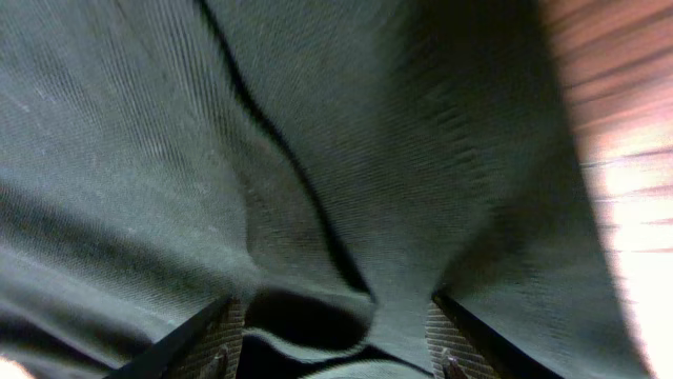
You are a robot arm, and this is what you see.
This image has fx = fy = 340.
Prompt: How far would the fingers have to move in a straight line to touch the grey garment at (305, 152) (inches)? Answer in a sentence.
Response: From the fingertips, the distance to the grey garment at (305, 152) comes to 2 inches.

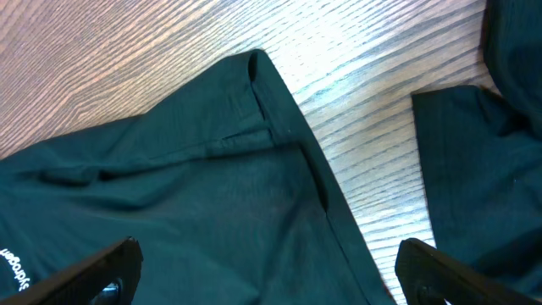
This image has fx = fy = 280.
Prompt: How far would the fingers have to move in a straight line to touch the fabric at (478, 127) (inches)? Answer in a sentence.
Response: From the fingertips, the distance to the fabric at (478, 127) comes to 7 inches.

